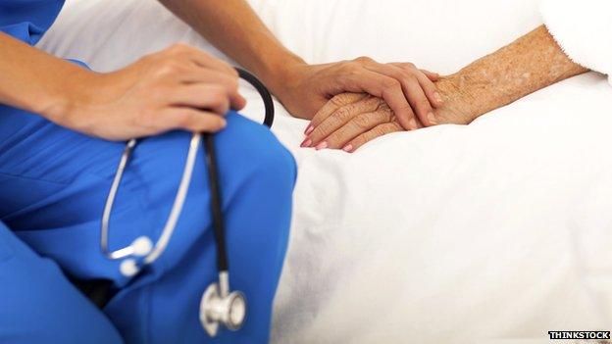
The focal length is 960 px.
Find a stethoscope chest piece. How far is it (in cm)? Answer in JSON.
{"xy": [222, 310], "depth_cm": 88.4}
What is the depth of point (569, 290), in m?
1.101
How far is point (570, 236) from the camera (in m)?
1.122
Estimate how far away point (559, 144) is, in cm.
117.7
